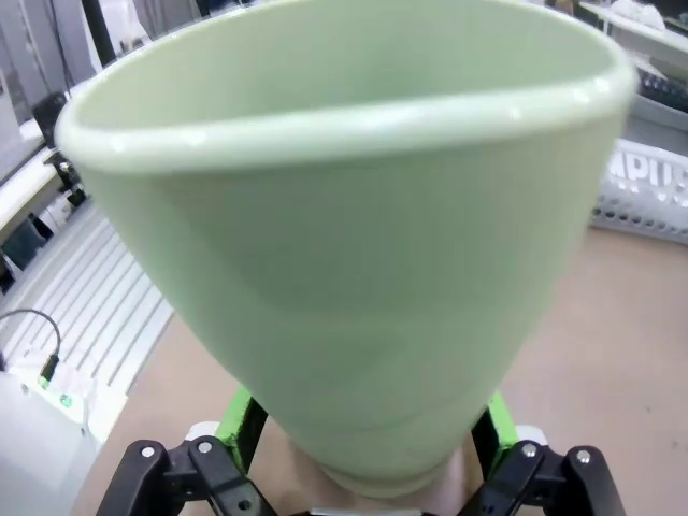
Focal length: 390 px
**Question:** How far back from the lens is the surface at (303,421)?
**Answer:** 0.088 m

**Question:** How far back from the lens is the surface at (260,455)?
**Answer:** 0.162 m

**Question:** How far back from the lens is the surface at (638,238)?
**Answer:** 0.230 m

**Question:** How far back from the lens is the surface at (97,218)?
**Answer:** 0.582 m

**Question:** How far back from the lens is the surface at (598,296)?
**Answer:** 0.200 m

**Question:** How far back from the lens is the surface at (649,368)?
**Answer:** 0.160 m

